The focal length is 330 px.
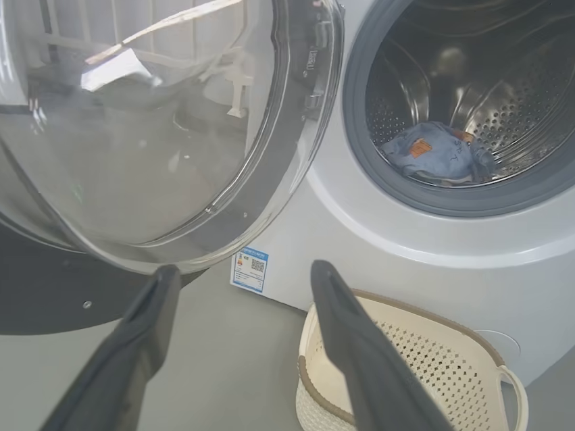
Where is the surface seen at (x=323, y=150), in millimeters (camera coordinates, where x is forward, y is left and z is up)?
(487, -53, 94)

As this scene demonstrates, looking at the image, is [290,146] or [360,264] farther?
[360,264]

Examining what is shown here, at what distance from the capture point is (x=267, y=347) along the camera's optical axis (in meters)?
0.581

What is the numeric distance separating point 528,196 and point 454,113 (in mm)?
323

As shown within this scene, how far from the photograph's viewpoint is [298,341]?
602 millimetres

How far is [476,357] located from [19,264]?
23.49 inches

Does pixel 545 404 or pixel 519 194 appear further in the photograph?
pixel 545 404

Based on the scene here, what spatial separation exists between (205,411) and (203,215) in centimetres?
33.2

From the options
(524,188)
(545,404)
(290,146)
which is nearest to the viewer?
(290,146)

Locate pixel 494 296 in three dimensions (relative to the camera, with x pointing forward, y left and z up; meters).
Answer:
(0.511, -0.307, -0.122)

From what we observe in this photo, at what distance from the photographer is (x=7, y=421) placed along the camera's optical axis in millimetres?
399

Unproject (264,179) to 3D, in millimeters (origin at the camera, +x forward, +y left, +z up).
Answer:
(340, 24, 37)

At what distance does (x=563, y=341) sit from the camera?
518mm

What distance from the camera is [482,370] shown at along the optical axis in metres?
0.514

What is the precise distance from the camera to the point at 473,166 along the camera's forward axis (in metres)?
0.525

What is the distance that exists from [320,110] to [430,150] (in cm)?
29.2

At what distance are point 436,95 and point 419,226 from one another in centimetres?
35.1

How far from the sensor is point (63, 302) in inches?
9.17

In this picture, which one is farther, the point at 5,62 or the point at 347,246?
the point at 347,246

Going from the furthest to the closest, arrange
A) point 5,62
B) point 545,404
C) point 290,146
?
point 545,404
point 290,146
point 5,62

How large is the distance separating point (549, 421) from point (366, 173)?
51.2 cm

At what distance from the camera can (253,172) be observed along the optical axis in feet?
1.141

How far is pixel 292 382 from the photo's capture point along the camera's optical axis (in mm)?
535
